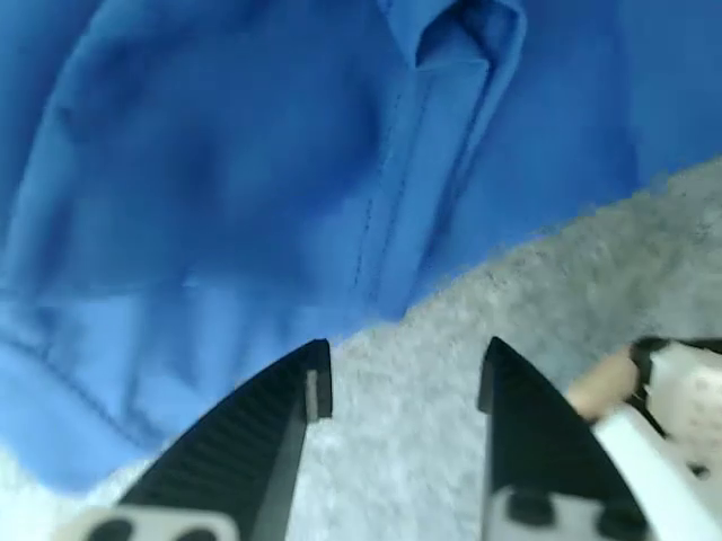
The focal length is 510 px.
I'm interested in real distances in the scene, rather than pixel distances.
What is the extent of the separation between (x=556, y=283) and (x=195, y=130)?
0.388 ft

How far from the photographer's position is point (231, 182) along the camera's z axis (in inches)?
5.33

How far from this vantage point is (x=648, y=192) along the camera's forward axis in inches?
6.10

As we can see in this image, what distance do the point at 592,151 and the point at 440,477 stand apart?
0.131 m

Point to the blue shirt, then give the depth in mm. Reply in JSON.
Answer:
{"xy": [283, 169], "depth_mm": 136}

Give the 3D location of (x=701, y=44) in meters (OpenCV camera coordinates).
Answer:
(0.092, -0.061, 0.136)

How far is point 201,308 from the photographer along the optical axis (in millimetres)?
151

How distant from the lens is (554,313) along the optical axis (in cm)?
17.1

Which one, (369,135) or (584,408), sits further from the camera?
(584,408)

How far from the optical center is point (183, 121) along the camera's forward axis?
0.417 feet

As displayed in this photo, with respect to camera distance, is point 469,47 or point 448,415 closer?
point 469,47

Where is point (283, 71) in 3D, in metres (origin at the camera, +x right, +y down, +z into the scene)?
(-0.018, -0.049, 0.125)

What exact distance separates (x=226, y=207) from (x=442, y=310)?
0.245 feet

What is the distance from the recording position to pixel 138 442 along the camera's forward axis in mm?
171

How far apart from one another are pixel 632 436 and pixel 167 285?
0.531ft

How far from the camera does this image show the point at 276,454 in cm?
9.1

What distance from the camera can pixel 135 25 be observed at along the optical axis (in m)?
0.114

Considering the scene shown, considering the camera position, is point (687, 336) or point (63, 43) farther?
point (687, 336)
